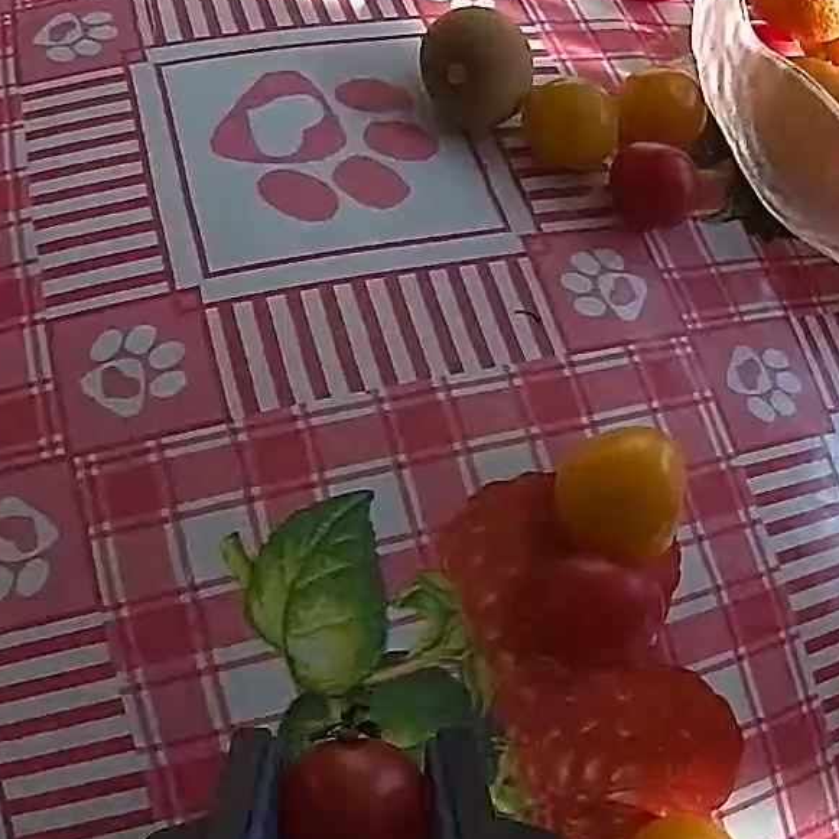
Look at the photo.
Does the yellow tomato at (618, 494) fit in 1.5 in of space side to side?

Yes.

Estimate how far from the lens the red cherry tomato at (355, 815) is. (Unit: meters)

0.112 m.

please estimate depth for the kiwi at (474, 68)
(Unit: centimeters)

17.1 cm.

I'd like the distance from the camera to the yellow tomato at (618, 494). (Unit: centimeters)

15.0 cm.

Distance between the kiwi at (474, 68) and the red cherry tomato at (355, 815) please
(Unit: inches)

5.9 in.

